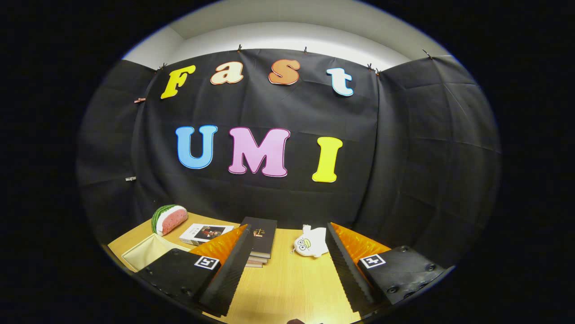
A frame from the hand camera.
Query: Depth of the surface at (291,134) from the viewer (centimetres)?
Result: 81.6 cm
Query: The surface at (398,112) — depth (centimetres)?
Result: 72.2 cm
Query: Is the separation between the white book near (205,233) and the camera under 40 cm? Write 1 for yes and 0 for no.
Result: 0
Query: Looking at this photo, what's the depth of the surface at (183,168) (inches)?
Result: 31.1 in
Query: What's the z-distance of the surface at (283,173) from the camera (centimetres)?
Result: 84.7 cm
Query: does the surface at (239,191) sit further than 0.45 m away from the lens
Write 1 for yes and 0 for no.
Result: 1
